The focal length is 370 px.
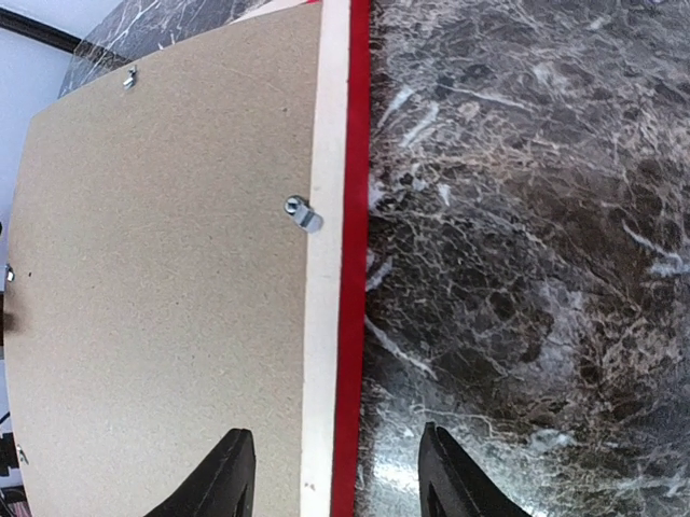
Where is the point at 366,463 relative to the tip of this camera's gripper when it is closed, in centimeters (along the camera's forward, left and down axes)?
(4.9, -1.3, 3.6)

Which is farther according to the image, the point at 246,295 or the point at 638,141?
the point at 246,295

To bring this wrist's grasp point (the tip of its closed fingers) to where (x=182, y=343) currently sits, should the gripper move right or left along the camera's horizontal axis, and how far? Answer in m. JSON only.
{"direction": "left", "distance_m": 0.077}

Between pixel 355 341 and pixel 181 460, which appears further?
pixel 181 460

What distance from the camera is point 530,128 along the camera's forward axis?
0.120 meters

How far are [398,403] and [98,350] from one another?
0.618 feet

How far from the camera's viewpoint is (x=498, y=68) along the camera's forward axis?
12.7cm

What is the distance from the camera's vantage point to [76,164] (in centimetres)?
22.6

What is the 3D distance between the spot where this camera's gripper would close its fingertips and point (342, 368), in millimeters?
46

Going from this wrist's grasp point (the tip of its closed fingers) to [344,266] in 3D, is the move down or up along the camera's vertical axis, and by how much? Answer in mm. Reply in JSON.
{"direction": "up", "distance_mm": 49}

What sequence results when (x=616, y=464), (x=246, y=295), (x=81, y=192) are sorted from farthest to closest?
(x=81, y=192) > (x=246, y=295) > (x=616, y=464)

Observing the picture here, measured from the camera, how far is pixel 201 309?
6.60 inches

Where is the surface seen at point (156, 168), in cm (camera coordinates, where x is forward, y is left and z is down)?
(18.7, 10.0, -5.1)

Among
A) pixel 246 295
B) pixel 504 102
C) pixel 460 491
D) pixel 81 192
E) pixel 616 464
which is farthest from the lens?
pixel 81 192

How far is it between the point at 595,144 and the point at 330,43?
119 mm

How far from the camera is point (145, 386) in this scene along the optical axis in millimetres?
181

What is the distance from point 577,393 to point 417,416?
0.202 ft

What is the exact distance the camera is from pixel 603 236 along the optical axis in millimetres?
104

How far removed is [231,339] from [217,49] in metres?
0.157

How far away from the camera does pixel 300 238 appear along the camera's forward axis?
0.487 ft

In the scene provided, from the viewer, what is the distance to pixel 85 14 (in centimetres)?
47.7

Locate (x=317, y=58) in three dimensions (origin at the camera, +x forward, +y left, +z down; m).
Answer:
(0.151, 0.008, -0.091)

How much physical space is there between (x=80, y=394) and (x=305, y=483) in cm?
18.4

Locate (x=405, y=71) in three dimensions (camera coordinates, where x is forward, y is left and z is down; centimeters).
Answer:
(15.0, -3.2, -8.5)

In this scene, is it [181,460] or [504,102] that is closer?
[504,102]

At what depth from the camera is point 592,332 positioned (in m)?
0.103

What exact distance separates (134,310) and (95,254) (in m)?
0.055
